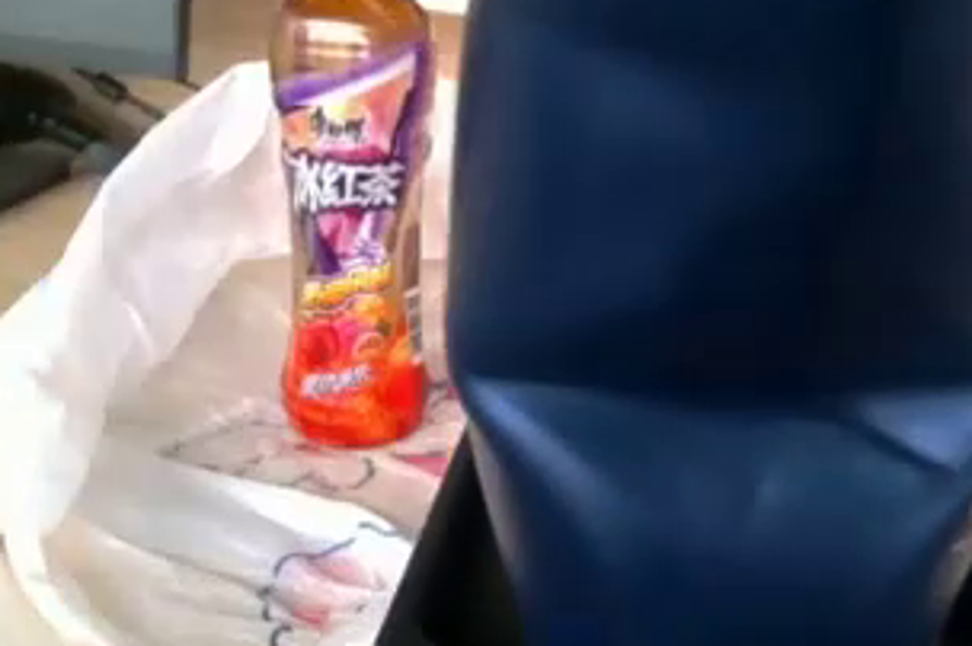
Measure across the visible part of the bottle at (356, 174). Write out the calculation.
True span ≈ 5.2 cm
Edges: (286, 174), (420, 174)
Span in pixels = 420 - 286 = 134 px
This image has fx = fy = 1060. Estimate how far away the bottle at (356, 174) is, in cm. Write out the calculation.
Depth = focal length * true span / span in pixels = 1060 * 5.2 / 134 = 41.1 cm
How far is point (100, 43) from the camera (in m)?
0.669
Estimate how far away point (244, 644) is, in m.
0.325
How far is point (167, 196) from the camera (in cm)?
46.9
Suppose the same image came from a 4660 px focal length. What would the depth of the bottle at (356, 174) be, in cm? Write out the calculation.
Depth = focal length * true span / span in pixels = 4660 * 5.2 / 134 = 180.8 cm
